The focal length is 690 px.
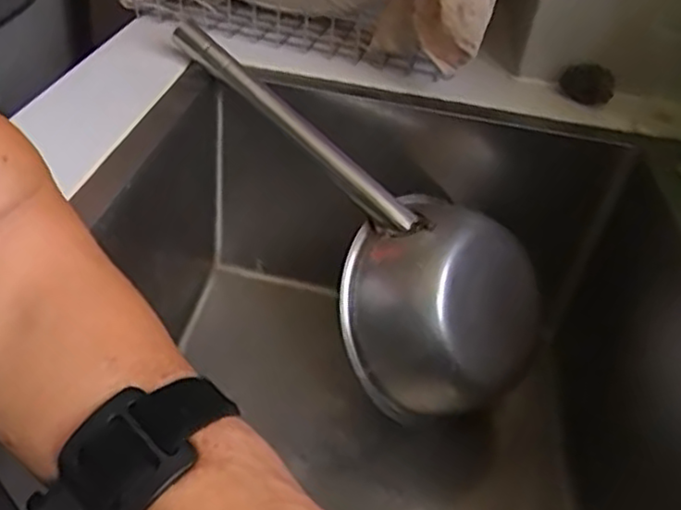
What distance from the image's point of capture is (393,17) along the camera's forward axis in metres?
0.590

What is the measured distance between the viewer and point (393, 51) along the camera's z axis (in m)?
0.615

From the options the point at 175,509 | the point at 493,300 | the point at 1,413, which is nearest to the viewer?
the point at 175,509

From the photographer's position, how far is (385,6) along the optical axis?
591mm

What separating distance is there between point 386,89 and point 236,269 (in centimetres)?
23.5

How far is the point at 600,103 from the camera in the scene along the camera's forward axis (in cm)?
61.9

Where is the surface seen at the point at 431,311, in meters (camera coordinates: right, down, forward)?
(0.063, 0.039, 0.500)

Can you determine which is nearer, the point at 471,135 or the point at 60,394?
the point at 60,394

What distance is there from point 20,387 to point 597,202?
0.496m

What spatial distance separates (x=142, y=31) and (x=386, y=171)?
0.905 feet

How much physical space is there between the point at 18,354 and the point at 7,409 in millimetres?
20

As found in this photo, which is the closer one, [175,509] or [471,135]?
[175,509]

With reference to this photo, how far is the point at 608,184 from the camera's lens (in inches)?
22.87

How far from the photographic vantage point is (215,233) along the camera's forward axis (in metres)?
0.645

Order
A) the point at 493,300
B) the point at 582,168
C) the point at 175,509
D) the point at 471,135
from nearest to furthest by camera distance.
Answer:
1. the point at 175,509
2. the point at 493,300
3. the point at 582,168
4. the point at 471,135

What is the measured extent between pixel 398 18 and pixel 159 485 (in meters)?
0.472

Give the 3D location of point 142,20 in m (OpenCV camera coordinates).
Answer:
(-0.193, -0.228, 0.644)

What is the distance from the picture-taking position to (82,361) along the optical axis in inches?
9.49

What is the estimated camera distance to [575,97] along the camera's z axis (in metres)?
0.637

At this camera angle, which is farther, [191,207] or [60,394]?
[191,207]

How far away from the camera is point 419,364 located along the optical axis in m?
0.531

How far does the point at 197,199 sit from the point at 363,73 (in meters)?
0.191

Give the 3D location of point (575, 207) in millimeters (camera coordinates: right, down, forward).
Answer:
(204, -43, 623)
